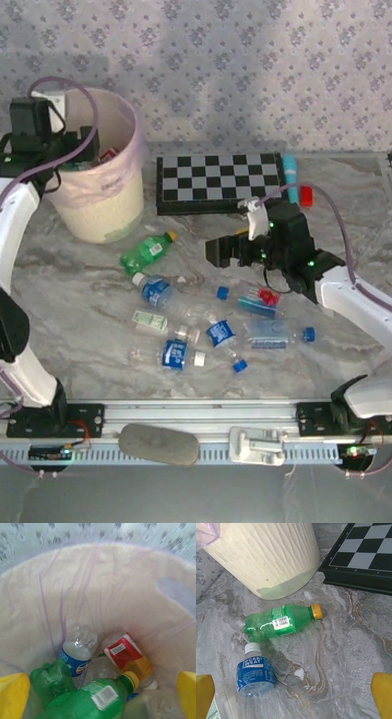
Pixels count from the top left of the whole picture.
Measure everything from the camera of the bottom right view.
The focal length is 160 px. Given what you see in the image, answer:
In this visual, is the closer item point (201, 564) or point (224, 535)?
point (224, 535)

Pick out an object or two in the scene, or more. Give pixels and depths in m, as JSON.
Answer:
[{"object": "marbled table", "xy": [356, 645], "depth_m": 0.269}]

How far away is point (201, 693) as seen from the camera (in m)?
0.082

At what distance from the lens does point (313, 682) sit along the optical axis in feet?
0.882

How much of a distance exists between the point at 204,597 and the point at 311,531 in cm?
46.5

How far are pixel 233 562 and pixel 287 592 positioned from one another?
0.453ft

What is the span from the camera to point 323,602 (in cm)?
34.3

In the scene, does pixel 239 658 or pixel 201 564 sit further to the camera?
pixel 201 564

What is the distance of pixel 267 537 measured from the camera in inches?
10.78

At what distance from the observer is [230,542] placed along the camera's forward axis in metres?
0.266

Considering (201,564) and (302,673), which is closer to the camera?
(302,673)

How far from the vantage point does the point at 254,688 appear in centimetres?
25.1

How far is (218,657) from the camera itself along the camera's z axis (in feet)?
1.307

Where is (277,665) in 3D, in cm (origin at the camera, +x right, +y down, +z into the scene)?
(-3.4, 8.9, 31.5)

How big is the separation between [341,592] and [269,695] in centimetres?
25.0

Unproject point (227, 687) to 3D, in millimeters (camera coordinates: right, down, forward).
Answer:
(-142, 142, 338)

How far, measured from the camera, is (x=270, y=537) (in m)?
0.277

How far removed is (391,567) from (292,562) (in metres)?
0.182
